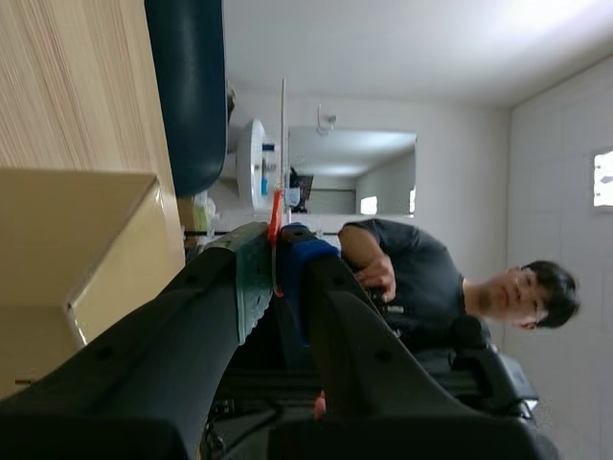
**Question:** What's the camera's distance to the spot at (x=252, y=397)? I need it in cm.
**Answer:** It's 84.5 centimeters away.

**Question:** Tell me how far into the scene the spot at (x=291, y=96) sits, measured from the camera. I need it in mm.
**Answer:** 2640 millimeters, roughly.

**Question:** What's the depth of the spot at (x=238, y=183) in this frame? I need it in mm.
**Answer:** About 2368 millimeters.

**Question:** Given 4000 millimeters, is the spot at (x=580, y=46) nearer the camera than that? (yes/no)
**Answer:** yes

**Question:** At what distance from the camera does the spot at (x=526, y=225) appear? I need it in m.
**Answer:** I'd estimate 2.532 meters.

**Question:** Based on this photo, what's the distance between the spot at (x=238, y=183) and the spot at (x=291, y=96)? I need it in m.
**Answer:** Just about 0.774 meters.

